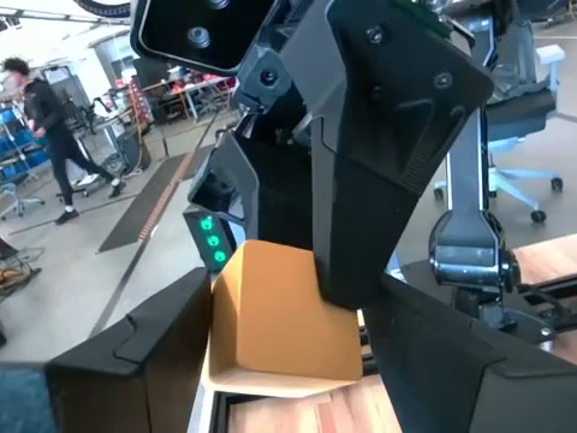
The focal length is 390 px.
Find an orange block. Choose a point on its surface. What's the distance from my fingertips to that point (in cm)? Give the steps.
Where the fingertips would meet: at (293, 288), depth ≈ 11.0 cm
Orange block: at (285, 349), depth ≈ 8.8 cm
Ahead = object depth - fingertip depth = 8.8 - 11.0 = -2.2 cm
Right of the fingertips ≈ -0.4 cm
Down from the fingertips ≈ 1.0 cm
Total distance = √(ahead² + right² + down²) = √((-2.2)² + (-0.4)² + 1.0²) = 2.4 cm
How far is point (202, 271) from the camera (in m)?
0.10
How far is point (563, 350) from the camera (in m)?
0.46
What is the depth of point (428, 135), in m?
0.10
